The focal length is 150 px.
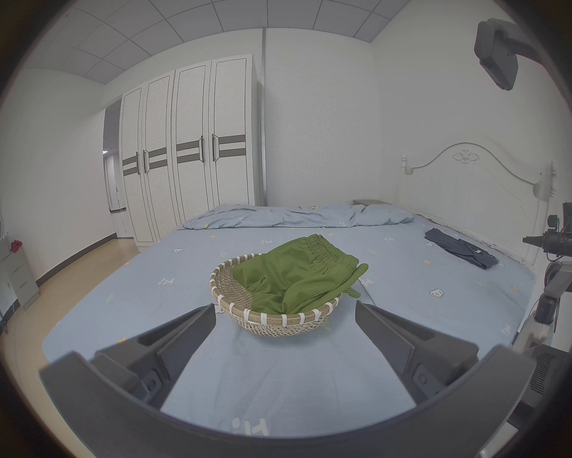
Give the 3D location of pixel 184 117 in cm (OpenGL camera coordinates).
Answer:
(-95.8, 105.6, -110.1)

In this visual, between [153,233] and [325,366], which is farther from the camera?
[153,233]

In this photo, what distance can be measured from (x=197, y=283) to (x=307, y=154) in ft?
5.994

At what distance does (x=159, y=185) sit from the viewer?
1.287 meters

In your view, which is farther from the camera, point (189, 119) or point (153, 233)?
point (153, 233)

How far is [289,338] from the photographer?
0.848 feet

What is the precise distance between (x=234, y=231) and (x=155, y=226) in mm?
1312

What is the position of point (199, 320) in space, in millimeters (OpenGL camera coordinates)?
(-48, -51, -72)

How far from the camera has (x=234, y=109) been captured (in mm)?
1128

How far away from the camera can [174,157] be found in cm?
121.8

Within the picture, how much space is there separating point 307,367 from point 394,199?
6.494 ft

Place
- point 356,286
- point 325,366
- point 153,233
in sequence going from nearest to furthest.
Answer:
point 325,366, point 356,286, point 153,233

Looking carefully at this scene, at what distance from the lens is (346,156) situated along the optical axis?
1807 mm

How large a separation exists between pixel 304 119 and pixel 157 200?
6.293 feet

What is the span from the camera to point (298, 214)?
0.972 metres

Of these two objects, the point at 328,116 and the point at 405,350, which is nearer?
the point at 405,350

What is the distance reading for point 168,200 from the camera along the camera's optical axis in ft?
4.408

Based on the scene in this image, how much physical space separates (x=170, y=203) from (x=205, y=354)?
1.630 m

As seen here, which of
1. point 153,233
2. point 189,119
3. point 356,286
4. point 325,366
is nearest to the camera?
point 325,366

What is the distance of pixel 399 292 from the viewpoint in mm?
348

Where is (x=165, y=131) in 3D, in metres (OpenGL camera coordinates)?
(-1.185, 0.960, -1.121)

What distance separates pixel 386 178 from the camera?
1.727 m

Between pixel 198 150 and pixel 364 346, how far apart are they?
1675 millimetres
